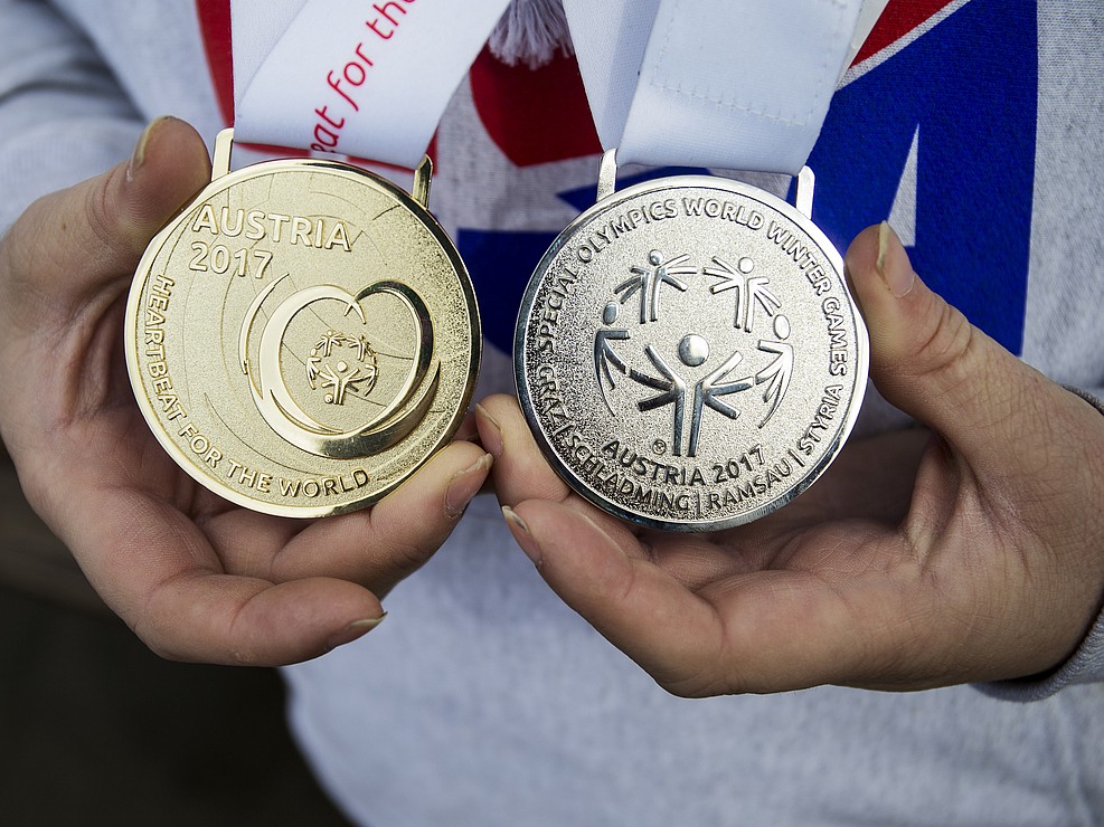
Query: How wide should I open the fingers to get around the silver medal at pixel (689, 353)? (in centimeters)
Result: 6.8
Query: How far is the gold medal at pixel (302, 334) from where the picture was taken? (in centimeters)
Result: 22.9
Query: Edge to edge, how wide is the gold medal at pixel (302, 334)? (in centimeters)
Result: 7.1
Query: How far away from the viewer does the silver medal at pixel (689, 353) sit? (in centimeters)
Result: 22.0
